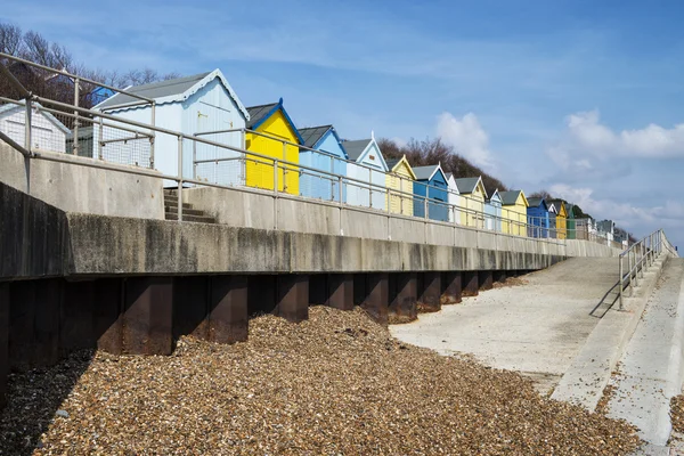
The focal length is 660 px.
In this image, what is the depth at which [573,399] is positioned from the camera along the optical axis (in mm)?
8086

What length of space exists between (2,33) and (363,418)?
4224 cm

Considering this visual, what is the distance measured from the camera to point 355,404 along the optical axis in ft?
22.7

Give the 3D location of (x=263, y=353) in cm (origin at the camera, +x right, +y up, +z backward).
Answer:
(-101, -164, -854)

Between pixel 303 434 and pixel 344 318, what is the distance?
18.1 feet

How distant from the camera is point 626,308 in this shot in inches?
552

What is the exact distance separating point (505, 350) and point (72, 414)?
774 centimetres

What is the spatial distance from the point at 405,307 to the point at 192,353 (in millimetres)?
7153

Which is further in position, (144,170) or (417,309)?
(417,309)

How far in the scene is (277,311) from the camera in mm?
10258

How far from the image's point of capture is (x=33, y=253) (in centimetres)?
524

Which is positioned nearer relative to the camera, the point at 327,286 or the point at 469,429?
the point at 469,429

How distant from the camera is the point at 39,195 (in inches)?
283

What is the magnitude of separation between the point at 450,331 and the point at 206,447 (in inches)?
335

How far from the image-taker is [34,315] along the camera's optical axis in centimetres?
628

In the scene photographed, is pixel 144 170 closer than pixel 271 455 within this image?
No

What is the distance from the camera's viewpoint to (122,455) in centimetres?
500

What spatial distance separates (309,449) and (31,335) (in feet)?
9.32

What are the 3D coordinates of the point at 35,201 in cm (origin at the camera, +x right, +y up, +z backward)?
(-242, 21, -519)

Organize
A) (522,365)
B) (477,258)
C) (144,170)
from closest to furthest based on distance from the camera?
(144,170), (522,365), (477,258)

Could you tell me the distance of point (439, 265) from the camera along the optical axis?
15828 millimetres

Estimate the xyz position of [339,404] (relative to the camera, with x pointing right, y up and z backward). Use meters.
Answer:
(-0.03, -1.83, -6.84)

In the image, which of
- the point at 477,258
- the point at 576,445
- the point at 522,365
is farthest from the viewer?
the point at 477,258
